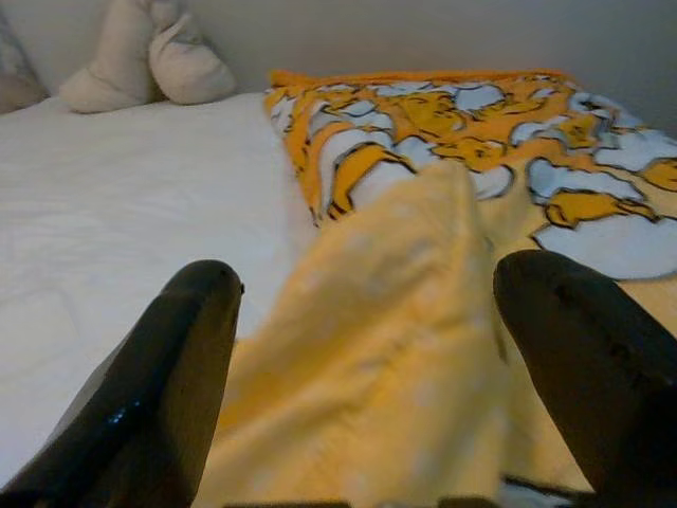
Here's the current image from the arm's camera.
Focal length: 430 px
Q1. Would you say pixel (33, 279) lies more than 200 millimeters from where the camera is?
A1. Yes.

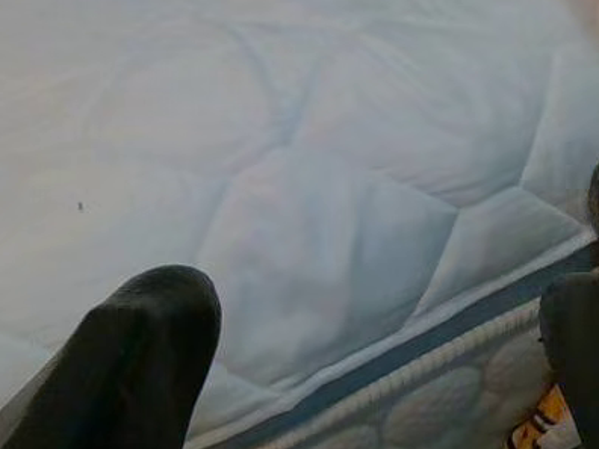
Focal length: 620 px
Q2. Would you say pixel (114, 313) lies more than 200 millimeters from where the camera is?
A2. No.

